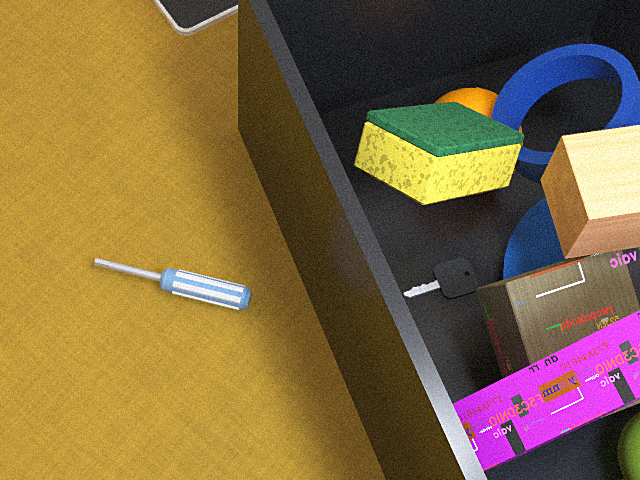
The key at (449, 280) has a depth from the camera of 726 mm.
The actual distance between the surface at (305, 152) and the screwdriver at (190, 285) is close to 151 mm.
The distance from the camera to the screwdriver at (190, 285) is 701 mm.
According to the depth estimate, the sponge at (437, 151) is 589 mm from the camera.
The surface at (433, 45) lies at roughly 758 mm from the camera.
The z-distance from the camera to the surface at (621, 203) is 579 mm.
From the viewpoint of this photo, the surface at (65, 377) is 684 mm away.
